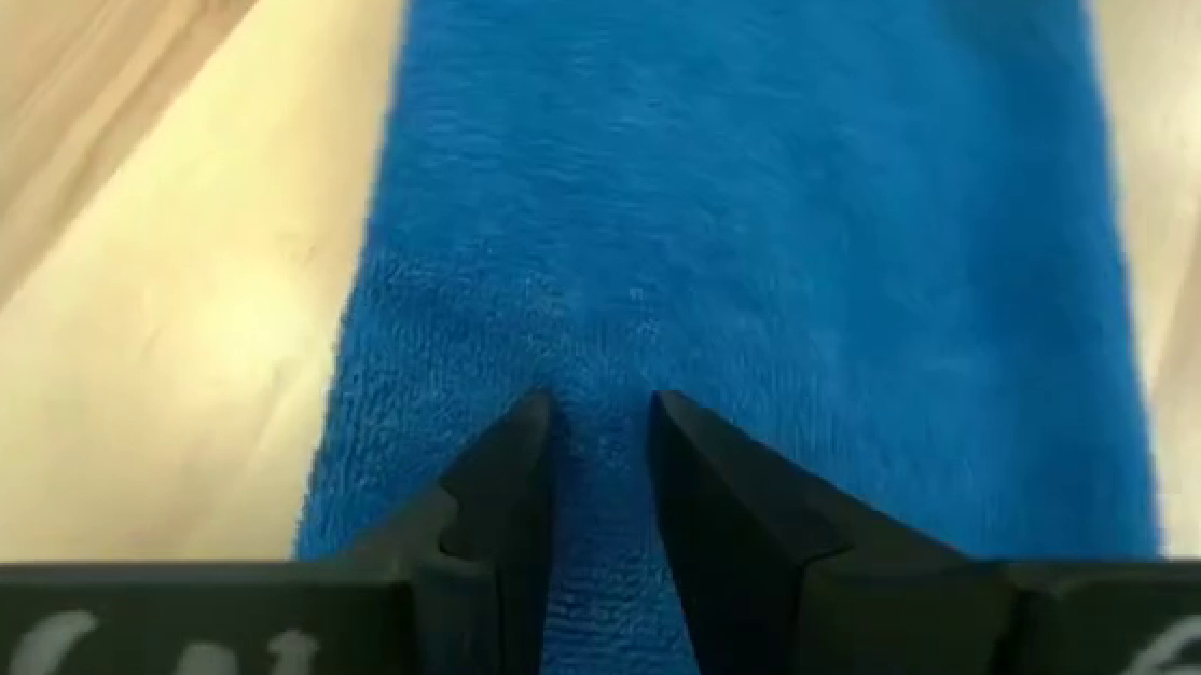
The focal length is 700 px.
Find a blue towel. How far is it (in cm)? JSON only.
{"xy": [764, 231], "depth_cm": 11.7}
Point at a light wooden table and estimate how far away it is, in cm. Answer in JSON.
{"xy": [98, 296], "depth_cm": 10.4}
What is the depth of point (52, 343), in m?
0.10
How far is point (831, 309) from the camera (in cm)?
11.5
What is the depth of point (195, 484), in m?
0.10
